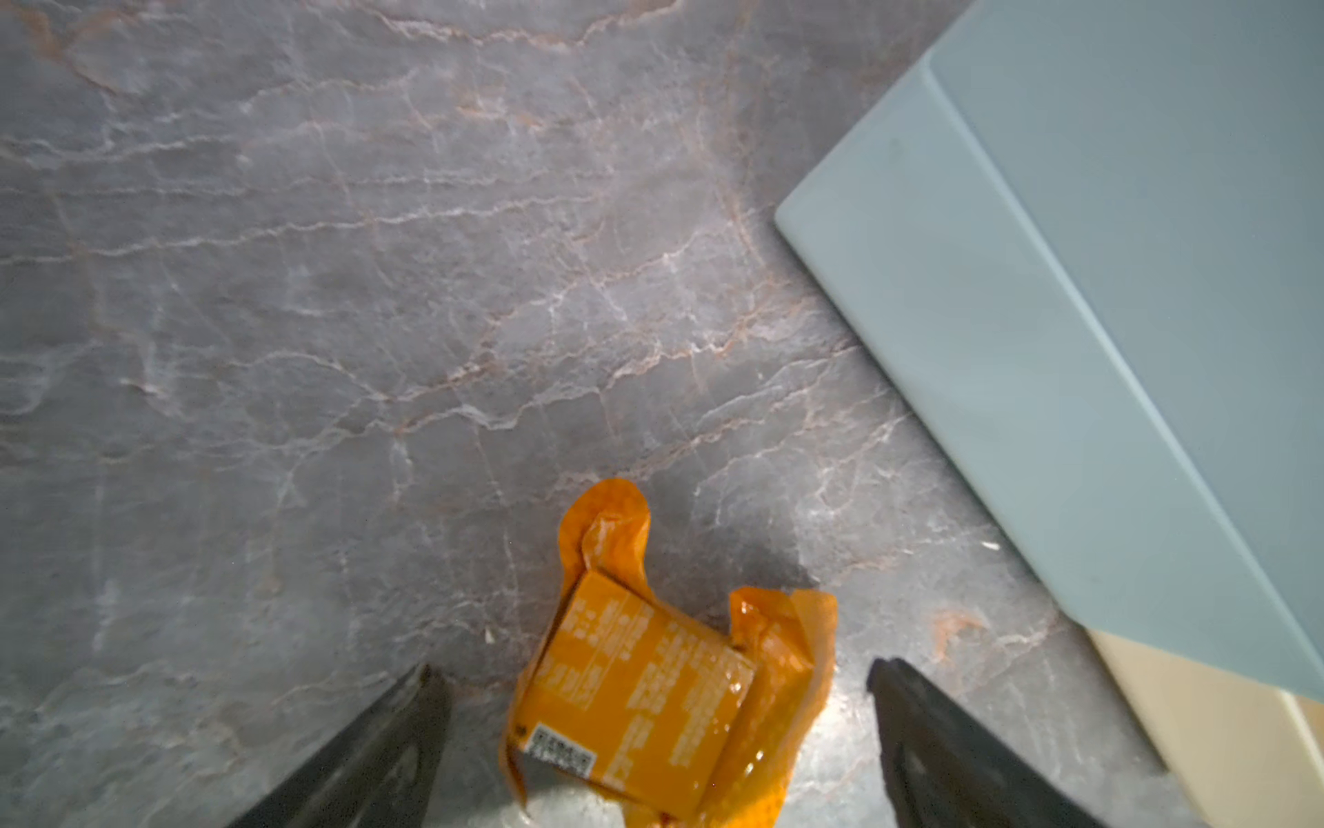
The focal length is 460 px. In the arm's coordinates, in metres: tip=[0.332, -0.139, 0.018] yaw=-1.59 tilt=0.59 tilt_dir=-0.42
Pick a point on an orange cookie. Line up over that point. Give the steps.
Orange cookie: pixel (645, 689)
Going straight down, the gripper lands at: (658, 680)
Error right in the picture: about -0.004 m
Error up in the picture: about 0.001 m
Picture right, in the arm's axes = (cos(yaw), sin(yaw)) = (cos(-1.59), sin(-1.59)) = (-0.019, -1.000)
Picture up, in the arm's axes = (-sin(yaw), cos(yaw)) = (1.000, -0.019)
Move = error right * picture right + error up * picture up = -0.004 * (-0.019, -1.000) + 0.001 * (1.000, -0.019) = (0.001, 0.004) m
Target = tip + move = (0.332, -0.139) + (0.001, 0.004) = (0.333, -0.135) m
Distance to move = sqrt(0.001^2 + 0.004^2) = 0.004 m
Lined up before the move (within 0.02 m)? 0.004 < 0.02, so yes
